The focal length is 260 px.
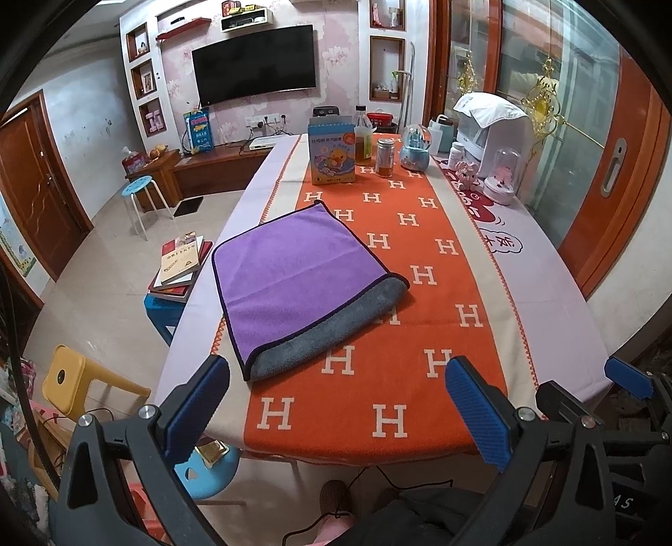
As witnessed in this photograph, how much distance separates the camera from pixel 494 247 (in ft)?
1.678

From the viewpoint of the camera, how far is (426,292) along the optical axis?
43.3cm

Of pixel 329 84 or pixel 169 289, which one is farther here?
pixel 329 84

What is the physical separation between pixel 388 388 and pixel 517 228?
572 mm

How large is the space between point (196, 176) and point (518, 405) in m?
2.648

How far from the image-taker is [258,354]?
1.105ft

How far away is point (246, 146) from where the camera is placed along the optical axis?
2.033m

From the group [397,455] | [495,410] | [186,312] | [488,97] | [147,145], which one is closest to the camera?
[495,410]

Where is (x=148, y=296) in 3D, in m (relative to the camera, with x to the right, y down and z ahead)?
(-0.696, 0.045, 0.783)

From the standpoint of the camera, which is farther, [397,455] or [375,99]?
[375,99]

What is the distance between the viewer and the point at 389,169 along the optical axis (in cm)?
69.3

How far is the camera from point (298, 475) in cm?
80.8

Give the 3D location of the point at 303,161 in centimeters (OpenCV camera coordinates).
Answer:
(-10.5, -42.2, 81.2)

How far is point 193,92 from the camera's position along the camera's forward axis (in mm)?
1655

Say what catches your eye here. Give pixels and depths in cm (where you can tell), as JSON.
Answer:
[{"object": "low wooden cabinet", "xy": [219, 164], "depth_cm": 196.8}, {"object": "blue-topped stool", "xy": [139, 187], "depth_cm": 153.5}, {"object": "tabletop", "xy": [525, 303], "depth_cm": 40.7}, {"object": "brown door", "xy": [38, 185]}, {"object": "dark television", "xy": [254, 63]}, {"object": "purple-and-grey towel", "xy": [303, 290], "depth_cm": 43.8}]

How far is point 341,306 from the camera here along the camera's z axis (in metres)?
0.407

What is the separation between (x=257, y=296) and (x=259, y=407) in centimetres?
19.1

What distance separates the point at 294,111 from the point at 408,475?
268.8 cm
